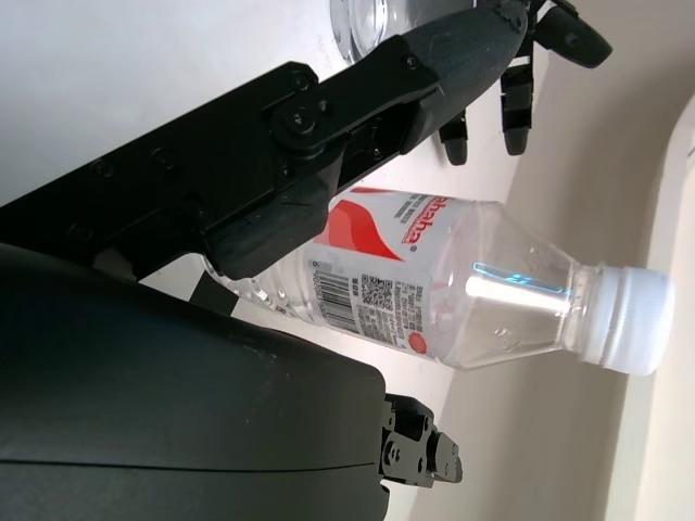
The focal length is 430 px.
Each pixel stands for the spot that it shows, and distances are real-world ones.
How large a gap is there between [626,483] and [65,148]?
2.848 ft

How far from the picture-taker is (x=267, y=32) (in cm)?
21.2

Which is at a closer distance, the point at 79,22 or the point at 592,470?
the point at 79,22

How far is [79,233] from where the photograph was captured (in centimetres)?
6.7

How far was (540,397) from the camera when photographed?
761 mm

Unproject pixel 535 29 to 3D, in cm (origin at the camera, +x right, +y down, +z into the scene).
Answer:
(12.1, -15.7, 28.6)

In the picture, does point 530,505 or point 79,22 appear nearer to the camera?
point 79,22

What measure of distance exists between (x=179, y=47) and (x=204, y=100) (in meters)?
0.023

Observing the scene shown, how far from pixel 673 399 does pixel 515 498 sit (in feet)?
1.047

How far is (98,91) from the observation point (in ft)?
0.491

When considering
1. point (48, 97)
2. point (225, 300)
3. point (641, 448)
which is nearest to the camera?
point (48, 97)

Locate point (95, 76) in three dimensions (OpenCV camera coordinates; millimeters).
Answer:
(-92, -65, 148)

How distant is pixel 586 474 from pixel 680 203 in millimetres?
529

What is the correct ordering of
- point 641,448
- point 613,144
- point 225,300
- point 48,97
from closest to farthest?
point 48,97 → point 225,300 → point 641,448 → point 613,144

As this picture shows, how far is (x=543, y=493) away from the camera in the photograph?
74.6 centimetres

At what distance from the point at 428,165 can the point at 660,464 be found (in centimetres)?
66.3

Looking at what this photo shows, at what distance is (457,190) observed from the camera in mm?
537

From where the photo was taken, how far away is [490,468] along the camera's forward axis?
73.9 centimetres

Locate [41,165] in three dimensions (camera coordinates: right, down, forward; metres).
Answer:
(-0.104, -0.032, 0.140)

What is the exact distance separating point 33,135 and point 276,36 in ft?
0.418

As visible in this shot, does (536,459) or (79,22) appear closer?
(79,22)

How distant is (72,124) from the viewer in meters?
0.145

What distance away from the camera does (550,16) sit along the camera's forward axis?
27.6 centimetres
